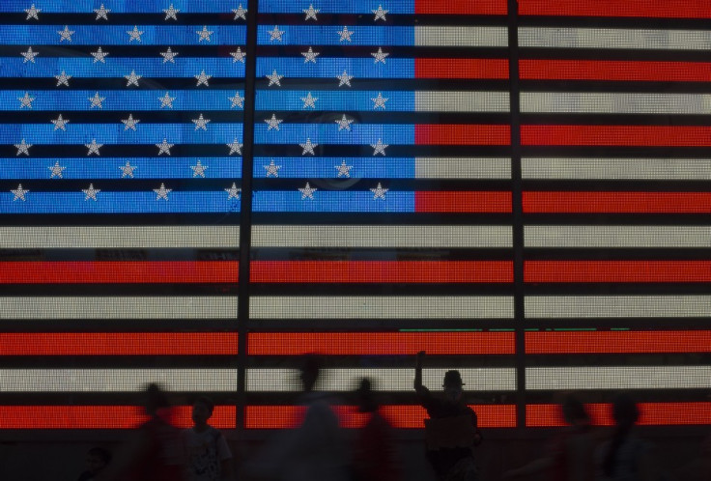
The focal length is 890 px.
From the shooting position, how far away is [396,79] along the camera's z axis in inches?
468

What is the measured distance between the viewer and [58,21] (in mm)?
12086

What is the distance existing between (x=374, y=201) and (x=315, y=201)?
77 centimetres

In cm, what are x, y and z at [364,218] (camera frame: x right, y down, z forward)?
(12, -28, 1155)

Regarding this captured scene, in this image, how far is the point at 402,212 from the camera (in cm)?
1159

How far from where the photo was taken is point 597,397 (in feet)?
37.8

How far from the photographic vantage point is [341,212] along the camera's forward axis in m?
11.6

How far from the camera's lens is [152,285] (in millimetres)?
11500

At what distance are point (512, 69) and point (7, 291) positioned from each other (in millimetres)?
7273

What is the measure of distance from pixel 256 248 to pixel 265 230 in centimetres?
26

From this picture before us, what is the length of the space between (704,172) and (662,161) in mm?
590

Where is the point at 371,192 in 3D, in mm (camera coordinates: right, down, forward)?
(208, -623, 11625)

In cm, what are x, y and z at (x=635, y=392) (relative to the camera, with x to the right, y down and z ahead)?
(362, 197, 1156)

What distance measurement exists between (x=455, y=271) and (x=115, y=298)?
4405 mm

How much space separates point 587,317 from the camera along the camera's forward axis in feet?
38.1

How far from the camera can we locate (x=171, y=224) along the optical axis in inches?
456

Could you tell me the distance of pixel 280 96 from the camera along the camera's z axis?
38.8 ft

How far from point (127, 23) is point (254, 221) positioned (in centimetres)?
324
